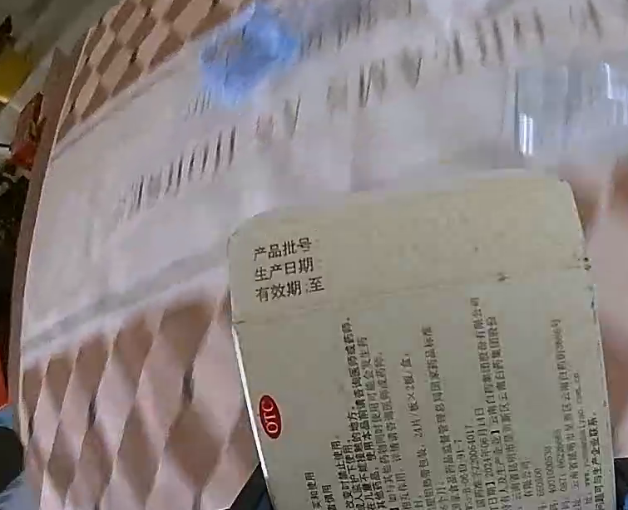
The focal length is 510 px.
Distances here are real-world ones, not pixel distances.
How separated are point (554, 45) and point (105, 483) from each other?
1.436ft

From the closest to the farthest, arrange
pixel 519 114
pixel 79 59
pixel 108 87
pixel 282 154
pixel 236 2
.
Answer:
pixel 519 114
pixel 282 154
pixel 236 2
pixel 108 87
pixel 79 59

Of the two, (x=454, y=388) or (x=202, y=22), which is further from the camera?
(x=202, y=22)

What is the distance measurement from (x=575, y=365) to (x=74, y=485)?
1.381 feet

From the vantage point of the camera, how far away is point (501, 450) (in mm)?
87

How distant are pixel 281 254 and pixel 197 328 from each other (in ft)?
0.83

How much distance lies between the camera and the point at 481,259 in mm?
93

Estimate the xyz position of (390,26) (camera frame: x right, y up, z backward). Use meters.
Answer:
(0.045, 0.165, -0.342)

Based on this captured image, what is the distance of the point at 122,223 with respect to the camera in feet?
1.41

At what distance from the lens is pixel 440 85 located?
301 mm

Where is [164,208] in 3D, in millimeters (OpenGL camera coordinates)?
(-121, 39, -401)

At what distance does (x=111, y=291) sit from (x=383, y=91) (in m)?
0.26

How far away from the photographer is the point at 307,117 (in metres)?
0.35

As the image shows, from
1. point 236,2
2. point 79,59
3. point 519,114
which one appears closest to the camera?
point 519,114

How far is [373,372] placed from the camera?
0.09 m

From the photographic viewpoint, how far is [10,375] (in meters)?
0.49

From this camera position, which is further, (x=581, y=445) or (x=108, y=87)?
(x=108, y=87)

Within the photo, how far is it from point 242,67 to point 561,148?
253mm

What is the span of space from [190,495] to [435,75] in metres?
0.31

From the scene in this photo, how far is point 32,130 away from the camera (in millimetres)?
2081

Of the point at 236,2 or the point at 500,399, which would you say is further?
the point at 236,2

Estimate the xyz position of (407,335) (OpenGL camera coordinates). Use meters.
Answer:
(0.017, -0.015, -0.093)

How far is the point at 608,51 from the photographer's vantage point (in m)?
0.25
